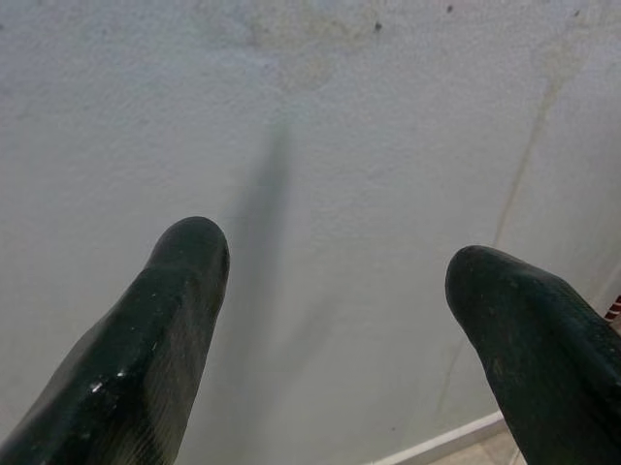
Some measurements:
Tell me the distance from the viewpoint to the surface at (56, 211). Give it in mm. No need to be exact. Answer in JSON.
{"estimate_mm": 246}

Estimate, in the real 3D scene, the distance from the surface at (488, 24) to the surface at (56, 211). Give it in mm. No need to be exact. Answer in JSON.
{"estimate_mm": 312}

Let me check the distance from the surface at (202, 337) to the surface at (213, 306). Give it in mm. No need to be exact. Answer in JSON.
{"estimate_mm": 10}

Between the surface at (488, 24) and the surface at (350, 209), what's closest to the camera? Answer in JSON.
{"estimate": "surface at (488, 24)"}

